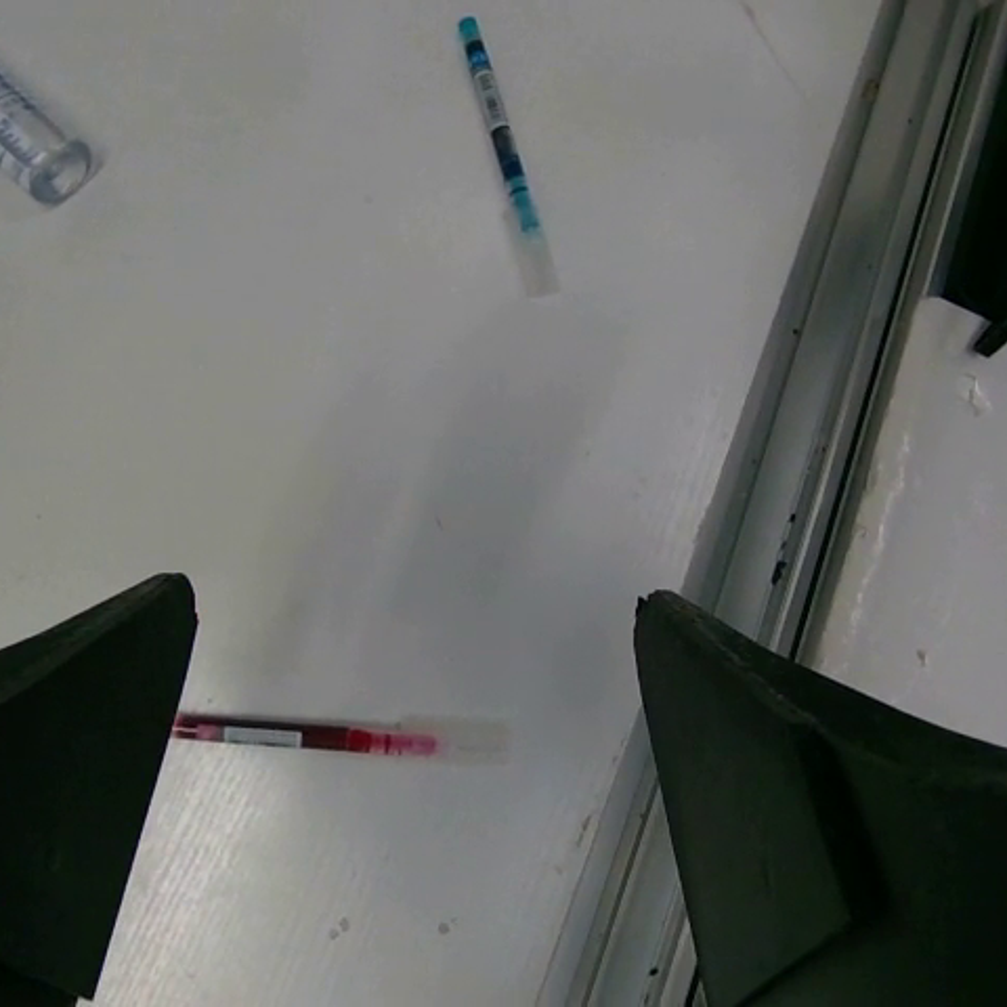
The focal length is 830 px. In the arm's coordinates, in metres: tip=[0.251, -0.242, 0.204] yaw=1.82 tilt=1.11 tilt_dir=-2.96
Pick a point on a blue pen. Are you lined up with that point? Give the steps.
Blue pen: pixel (538, 267)
Going straight down, the gripper lands at: (371, 656)
Gap right in the image ≈ 0.072 m
Gap up in the image ≈ 0.177 m
Image right, in the arm's axes = (cos(yaw), sin(yaw)) = (cos(1.82), sin(1.82)) = (-0.247, 0.969)
Image up, in the arm's axes = (-sin(yaw), cos(yaw)) = (-0.969, -0.247)
Move = gap right · image right + gap up · image up = 0.072 · (-0.247, 0.969) + 0.177 · (-0.969, -0.247) = (-0.189, 0.026) m
Target = tip + move = (0.251, -0.242) + (-0.189, 0.026) = (0.062, -0.216) m
Distance to move = √((-0.189)² + 0.026²) = 0.191 m
Lined up (within 0.02 m)? 0.191 ≥ 0.02, so no
